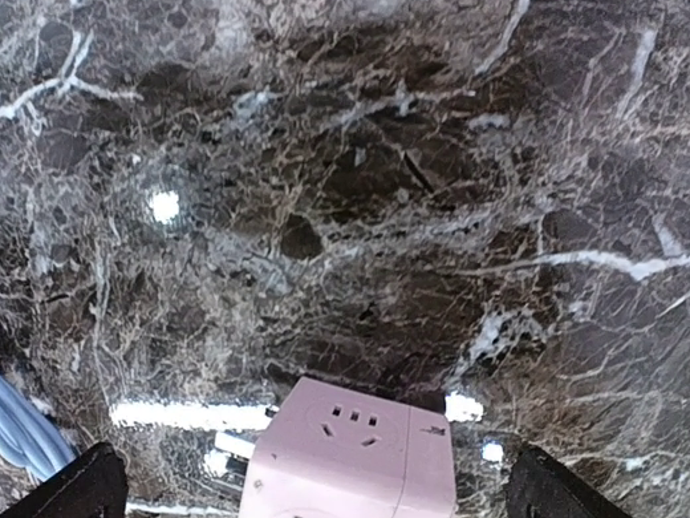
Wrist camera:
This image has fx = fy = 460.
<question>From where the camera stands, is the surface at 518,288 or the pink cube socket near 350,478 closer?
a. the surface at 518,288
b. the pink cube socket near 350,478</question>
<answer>b.</answer>
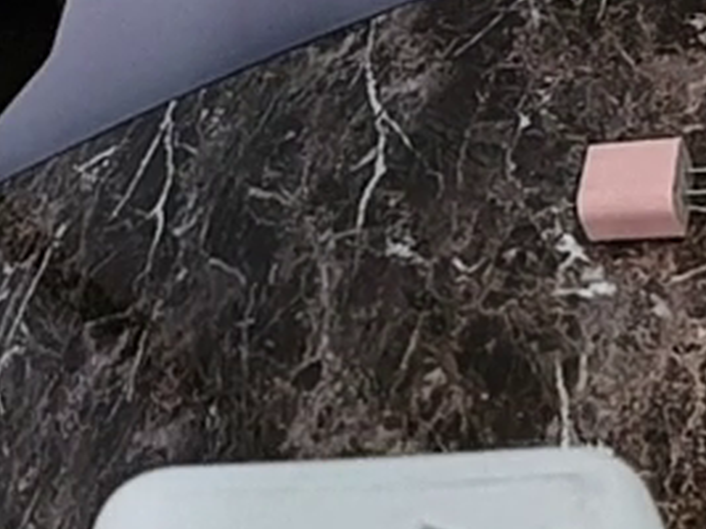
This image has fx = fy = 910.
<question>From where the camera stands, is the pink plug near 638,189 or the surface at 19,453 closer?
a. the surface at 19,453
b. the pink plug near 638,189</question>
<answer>b.</answer>
